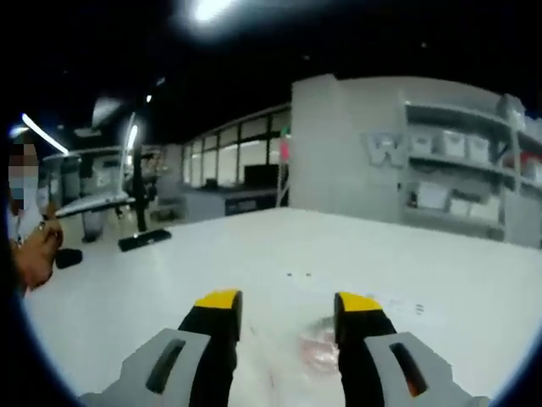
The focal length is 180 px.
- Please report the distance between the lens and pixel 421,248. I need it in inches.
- 16.5 in.
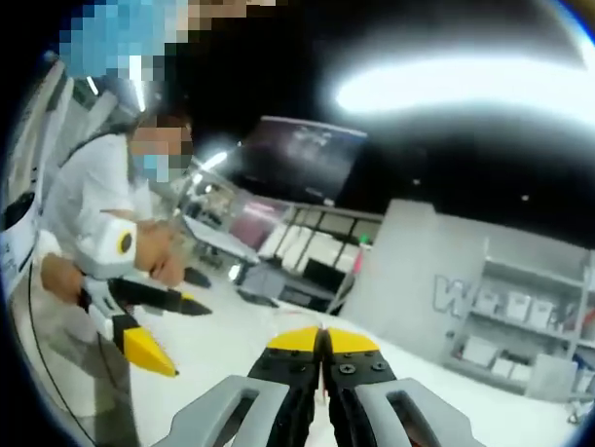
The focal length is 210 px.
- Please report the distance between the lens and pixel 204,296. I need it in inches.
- 18.5 in.
